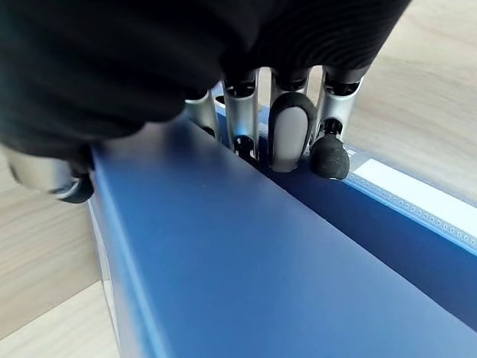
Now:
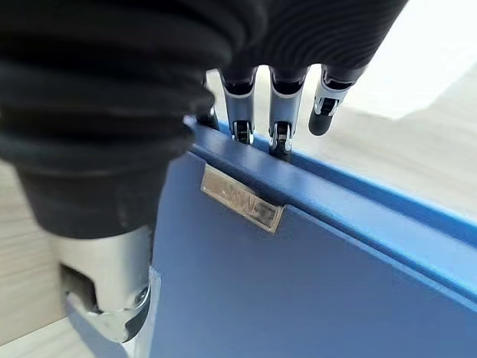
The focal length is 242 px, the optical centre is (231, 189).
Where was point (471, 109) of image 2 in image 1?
out of view
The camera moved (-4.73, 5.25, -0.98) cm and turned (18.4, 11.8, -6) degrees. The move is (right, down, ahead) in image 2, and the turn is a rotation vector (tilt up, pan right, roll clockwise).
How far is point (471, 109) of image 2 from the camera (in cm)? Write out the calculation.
Same point in image 1: out of view, so can't triangulate
Estimated depth ≈ 17.0 cm
